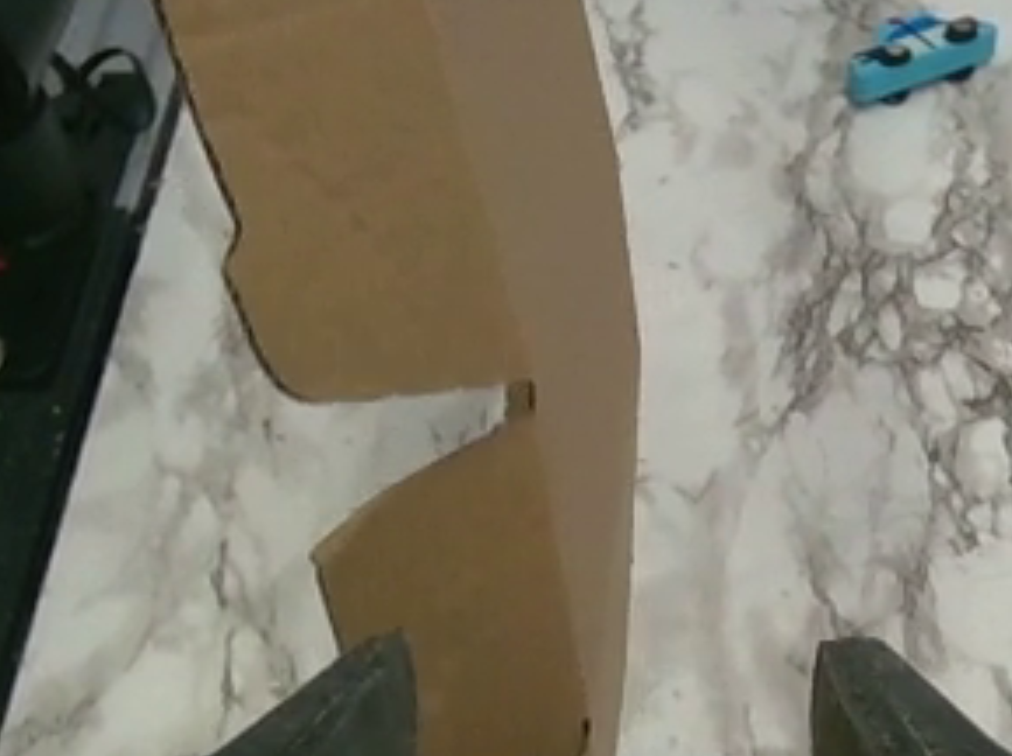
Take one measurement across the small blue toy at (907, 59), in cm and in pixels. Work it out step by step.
True size ≈ 7.1 cm
Edges: (852, 59), (989, 59)
Size in the image = 989 - 852 = 137 px
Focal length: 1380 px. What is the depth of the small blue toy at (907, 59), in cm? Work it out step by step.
Depth = focal length · true size / size in the image = 1380 · 7.1 / 137 = 71.5 cm
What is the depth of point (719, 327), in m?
0.596
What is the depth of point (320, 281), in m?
0.144
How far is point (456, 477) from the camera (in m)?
0.170
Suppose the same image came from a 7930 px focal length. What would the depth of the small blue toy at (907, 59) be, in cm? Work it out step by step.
Depth = focal length · true size / size in the image = 7930 · 7.1 / 137 = 411.0 cm
